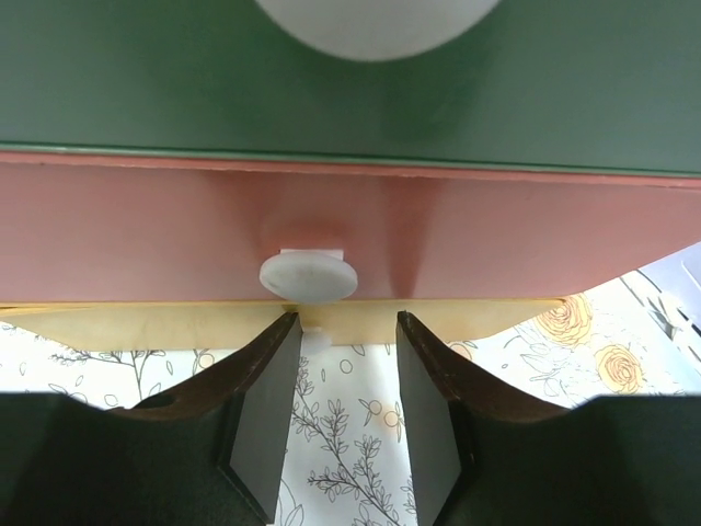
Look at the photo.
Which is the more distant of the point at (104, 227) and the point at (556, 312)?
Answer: the point at (556, 312)
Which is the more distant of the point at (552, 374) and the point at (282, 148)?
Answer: the point at (552, 374)
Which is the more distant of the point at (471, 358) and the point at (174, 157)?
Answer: the point at (471, 358)
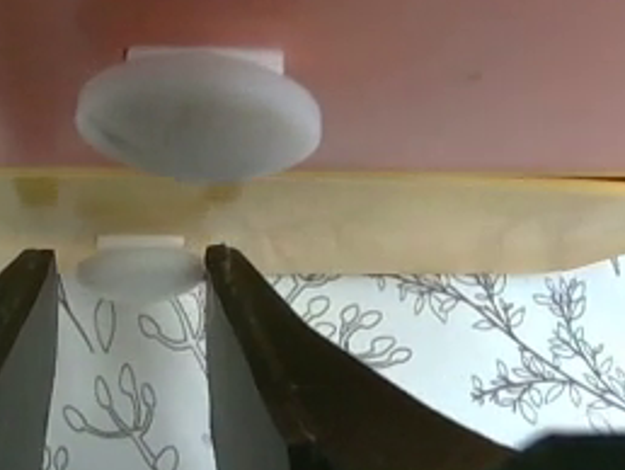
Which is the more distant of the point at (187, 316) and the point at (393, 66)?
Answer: the point at (187, 316)
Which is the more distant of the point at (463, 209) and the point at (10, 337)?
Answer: the point at (463, 209)
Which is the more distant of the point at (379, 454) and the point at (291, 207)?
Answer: the point at (291, 207)
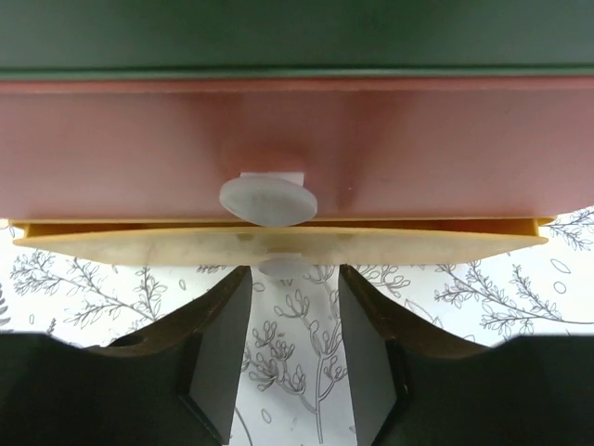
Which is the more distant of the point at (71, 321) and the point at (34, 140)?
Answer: the point at (71, 321)
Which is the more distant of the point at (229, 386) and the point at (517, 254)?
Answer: the point at (517, 254)
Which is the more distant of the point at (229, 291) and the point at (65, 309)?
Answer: the point at (65, 309)
